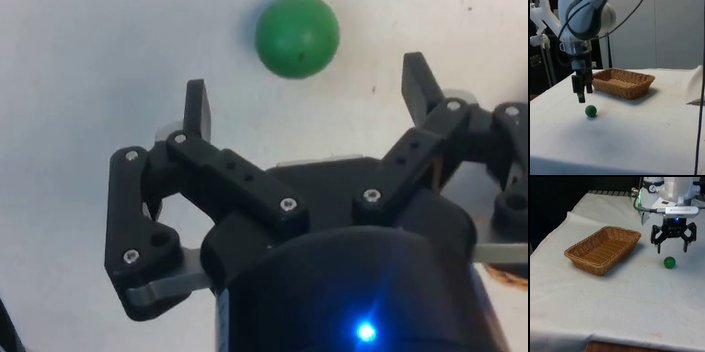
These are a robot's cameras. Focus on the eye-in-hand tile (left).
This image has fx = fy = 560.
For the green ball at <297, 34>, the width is 1.7 inches.
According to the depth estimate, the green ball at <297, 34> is 10.9 inches from the camera.
